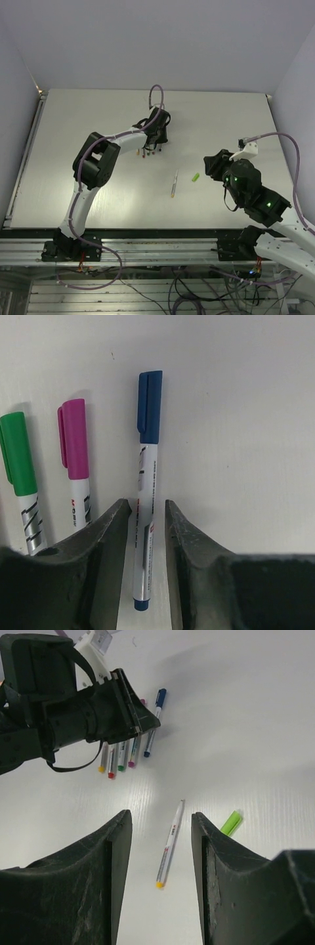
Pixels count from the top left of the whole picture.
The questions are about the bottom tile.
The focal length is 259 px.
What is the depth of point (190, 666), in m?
0.49
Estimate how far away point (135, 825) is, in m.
0.42
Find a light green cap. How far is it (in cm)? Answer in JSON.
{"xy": [232, 823], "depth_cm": 34.7}
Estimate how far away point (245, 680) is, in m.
0.43
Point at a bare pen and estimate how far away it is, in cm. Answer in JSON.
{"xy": [171, 843], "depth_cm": 37.5}
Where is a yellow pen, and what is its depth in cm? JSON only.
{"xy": [101, 765], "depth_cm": 48.5}
